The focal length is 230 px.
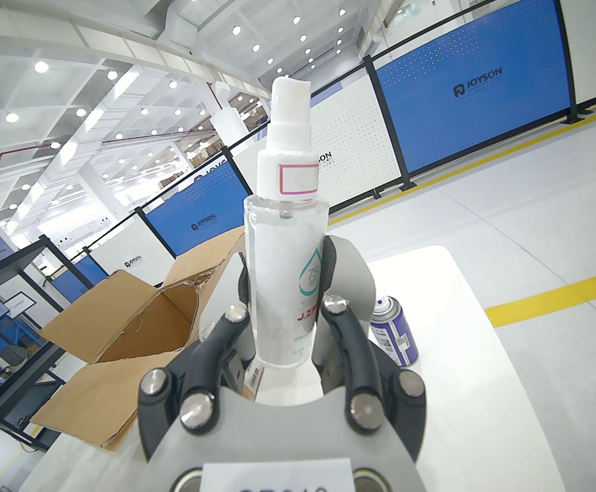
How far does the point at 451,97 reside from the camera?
1869mm

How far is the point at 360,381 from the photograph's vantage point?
62 mm

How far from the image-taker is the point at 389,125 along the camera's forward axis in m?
2.063

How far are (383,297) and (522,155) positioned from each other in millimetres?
2215

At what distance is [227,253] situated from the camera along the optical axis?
1.570 feet

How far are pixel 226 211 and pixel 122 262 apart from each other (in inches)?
74.77

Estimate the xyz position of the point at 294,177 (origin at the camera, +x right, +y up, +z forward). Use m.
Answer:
(-0.002, 0.026, 0.089)

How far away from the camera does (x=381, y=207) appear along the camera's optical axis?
6.688 feet

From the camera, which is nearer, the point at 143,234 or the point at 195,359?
the point at 195,359

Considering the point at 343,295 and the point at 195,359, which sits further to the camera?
the point at 343,295

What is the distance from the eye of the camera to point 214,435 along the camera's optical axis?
0.052 metres

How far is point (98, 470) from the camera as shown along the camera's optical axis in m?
0.378

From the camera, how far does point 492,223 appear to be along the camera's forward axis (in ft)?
4.087

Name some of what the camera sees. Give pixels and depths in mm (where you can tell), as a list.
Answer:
- clear spray bottle (285, 260)
- blue-and-white spray can (393, 331): 269 mm

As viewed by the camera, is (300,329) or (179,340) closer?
(300,329)

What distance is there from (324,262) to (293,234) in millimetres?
23

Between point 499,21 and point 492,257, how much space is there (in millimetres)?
1937

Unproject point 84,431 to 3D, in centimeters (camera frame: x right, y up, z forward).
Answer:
(-23.5, -20.4, 22.6)
